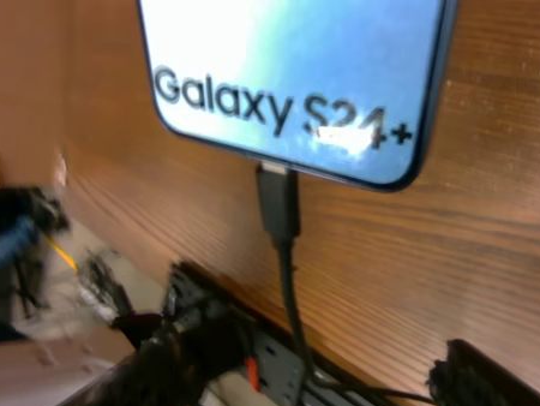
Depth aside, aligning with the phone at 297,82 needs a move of 0.5 centimetres left and 6.2 centimetres up.
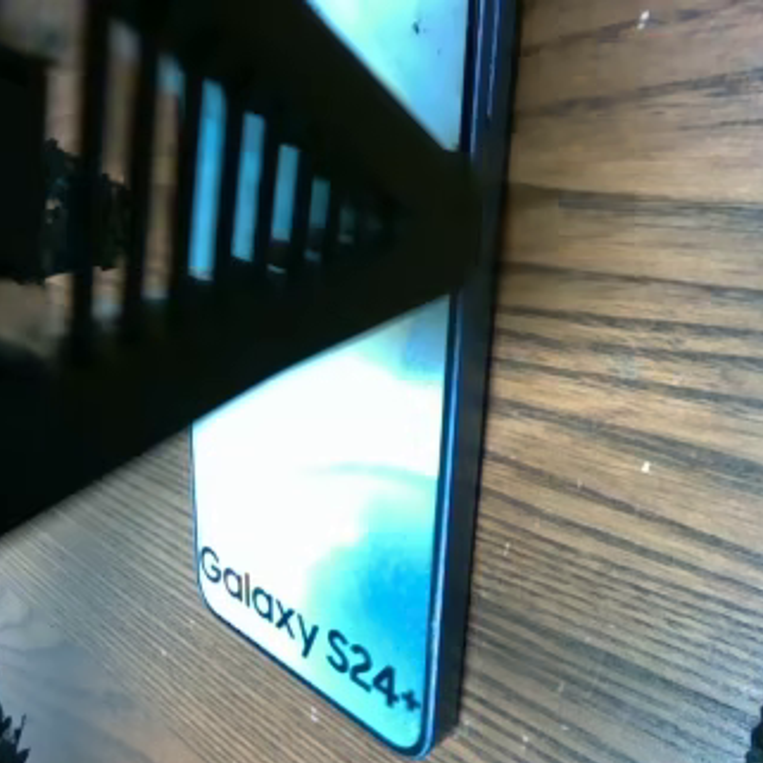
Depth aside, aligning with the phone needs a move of 1.2 centimetres left and 0.4 centimetres up.
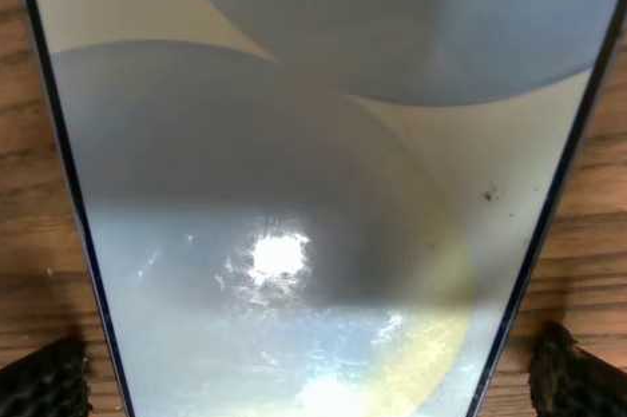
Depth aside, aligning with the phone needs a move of 0.5 centimetres right and 5.5 centimetres up.
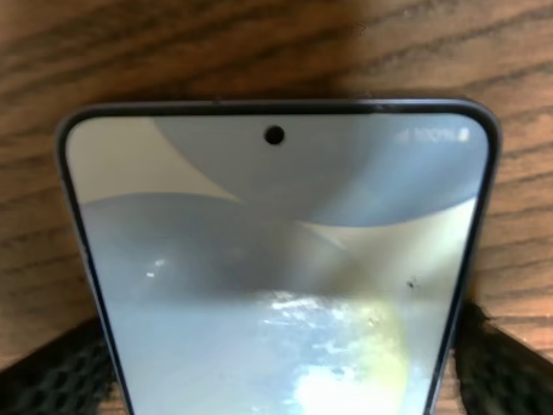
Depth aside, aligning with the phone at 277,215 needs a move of 0.2 centimetres right and 3.6 centimetres up.
